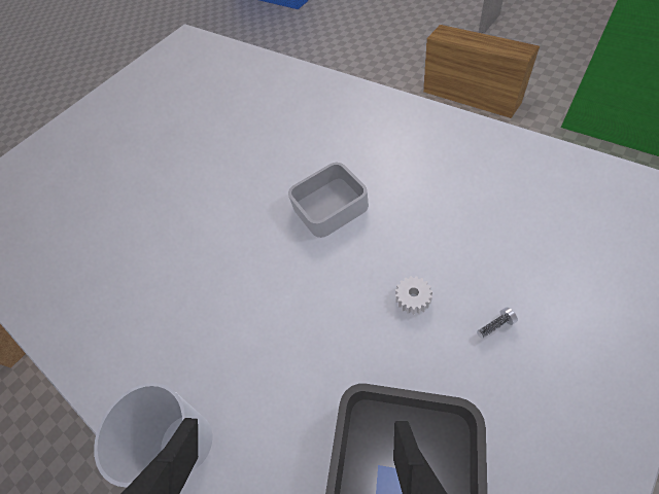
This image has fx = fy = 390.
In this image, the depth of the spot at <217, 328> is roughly 481 millimeters.
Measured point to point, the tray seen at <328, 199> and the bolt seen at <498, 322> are 277 millimeters apart.
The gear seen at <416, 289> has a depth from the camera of 455 millimeters.
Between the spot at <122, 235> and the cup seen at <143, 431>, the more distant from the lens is the spot at <122, 235>.
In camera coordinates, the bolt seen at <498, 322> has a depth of 420 millimeters.
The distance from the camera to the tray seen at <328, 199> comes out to 561 millimeters.
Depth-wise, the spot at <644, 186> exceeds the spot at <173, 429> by 79 millimeters.
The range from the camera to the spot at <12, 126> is 2149 millimeters.
